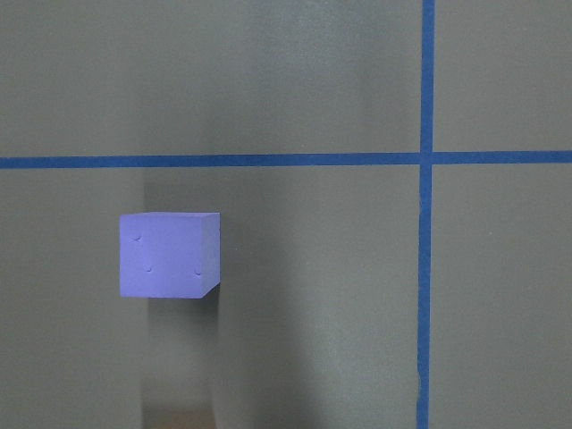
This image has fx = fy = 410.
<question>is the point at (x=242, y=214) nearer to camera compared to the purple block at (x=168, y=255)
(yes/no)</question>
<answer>no</answer>
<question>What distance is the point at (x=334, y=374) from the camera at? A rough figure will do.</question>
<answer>353 millimeters</answer>
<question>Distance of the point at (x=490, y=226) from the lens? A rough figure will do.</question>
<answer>339 millimeters</answer>
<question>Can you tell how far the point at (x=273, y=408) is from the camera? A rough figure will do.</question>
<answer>358 millimeters</answer>
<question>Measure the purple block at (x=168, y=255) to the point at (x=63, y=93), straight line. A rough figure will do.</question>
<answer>184 millimeters</answer>
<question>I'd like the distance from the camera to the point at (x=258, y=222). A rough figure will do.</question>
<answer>352 millimeters</answer>
